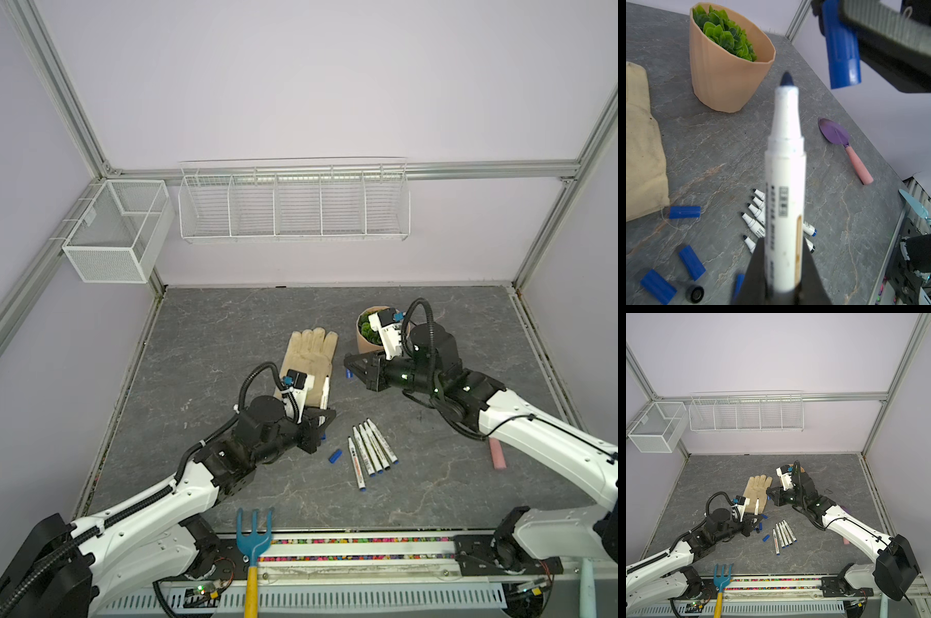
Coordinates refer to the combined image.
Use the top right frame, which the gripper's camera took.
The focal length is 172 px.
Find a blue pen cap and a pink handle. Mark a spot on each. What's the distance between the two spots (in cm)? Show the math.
Blue pen cap: pixel (842, 52), depth: about 7.3 cm
Pink handle: pixel (859, 165), depth: about 43.2 cm
Offset in the image plane: about 19.5 cm
Depth offset = 43.2 - 7.3 = 35.9 cm
Straight-line distance = sqrt(offset in the image plane^2 + depth offset^2) = sqrt(19.5^2 + 35.9^2) = 40.9 cm
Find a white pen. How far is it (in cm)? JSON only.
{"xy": [785, 185], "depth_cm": 5.3}
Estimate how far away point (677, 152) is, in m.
0.255
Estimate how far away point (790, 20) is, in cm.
71.4
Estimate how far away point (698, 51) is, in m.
0.245
